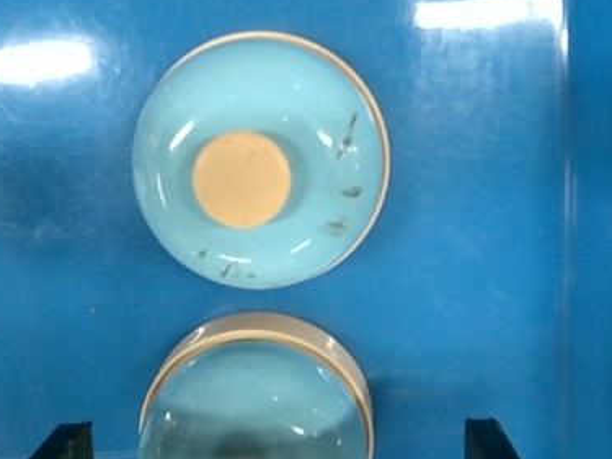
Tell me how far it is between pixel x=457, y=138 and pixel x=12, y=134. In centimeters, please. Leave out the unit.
12

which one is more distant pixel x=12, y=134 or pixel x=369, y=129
pixel x=12, y=134

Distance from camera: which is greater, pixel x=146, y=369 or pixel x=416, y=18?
pixel x=146, y=369

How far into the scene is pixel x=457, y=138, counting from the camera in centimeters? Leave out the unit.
17

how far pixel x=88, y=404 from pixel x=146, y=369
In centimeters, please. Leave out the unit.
2

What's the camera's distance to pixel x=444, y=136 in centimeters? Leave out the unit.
17

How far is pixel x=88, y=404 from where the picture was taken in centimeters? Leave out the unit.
19

